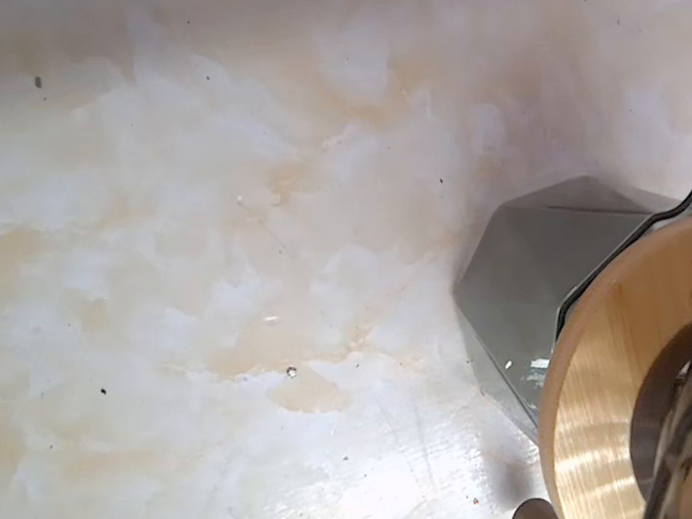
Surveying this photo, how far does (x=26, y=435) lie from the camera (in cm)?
25.3

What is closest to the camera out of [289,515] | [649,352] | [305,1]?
[649,352]

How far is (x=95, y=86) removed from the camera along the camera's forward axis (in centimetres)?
23.9

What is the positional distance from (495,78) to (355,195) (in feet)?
0.213

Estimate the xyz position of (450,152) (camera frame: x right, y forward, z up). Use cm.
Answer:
(4.0, 24.4, 3.7)

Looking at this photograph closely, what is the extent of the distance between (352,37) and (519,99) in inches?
2.47

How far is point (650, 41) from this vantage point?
9.44 inches

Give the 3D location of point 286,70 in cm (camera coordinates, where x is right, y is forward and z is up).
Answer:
(-1.7, 23.9, 6.0)

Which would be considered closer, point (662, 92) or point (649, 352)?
point (649, 352)

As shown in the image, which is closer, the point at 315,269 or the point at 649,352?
the point at 649,352

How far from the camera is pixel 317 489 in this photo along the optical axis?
0.259 meters

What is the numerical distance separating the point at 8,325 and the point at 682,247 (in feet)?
0.698

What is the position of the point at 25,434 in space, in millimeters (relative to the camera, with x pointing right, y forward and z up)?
(-102, 253, -55)

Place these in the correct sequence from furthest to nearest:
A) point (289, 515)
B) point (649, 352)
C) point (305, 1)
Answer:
1. point (289, 515)
2. point (305, 1)
3. point (649, 352)

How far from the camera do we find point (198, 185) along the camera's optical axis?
0.243m

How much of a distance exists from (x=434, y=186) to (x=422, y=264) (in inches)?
1.08

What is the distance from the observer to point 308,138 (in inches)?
9.53

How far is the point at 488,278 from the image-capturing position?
24.6 cm

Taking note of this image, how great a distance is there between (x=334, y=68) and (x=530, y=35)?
7.2cm

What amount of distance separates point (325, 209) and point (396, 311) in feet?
0.142

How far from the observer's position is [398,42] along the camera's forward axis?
23.9cm

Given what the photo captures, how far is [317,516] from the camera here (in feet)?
0.853

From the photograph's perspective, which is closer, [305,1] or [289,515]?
[305,1]
